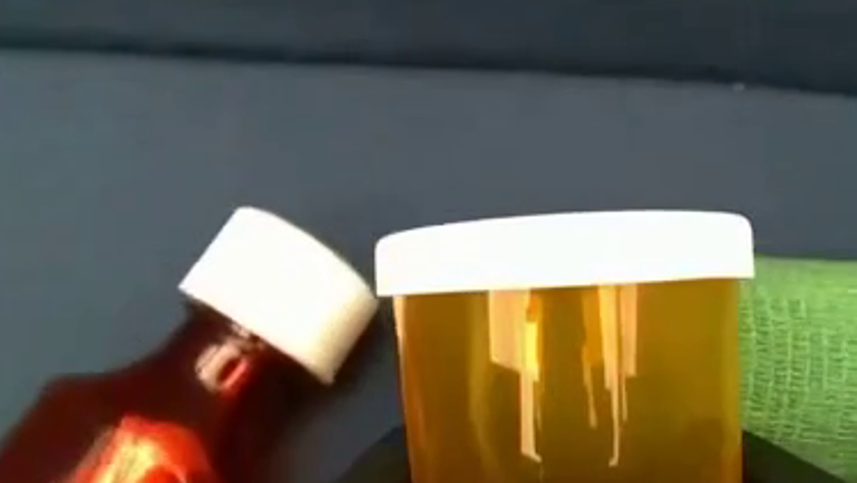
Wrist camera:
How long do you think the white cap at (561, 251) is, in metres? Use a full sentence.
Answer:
End to end, the white cap at (561, 251) spans about 0.042 metres.
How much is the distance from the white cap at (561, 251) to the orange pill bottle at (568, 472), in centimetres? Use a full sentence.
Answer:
Measured in 3D, the distance from the white cap at (561, 251) to the orange pill bottle at (568, 472) is 2.3 centimetres.
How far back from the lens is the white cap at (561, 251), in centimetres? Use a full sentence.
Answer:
Seen from the camera, the white cap at (561, 251) lies at a depth of 7.6 centimetres.
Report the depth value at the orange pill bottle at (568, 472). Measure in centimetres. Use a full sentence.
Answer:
The distance between the lens and the orange pill bottle at (568, 472) is 7.9 centimetres.
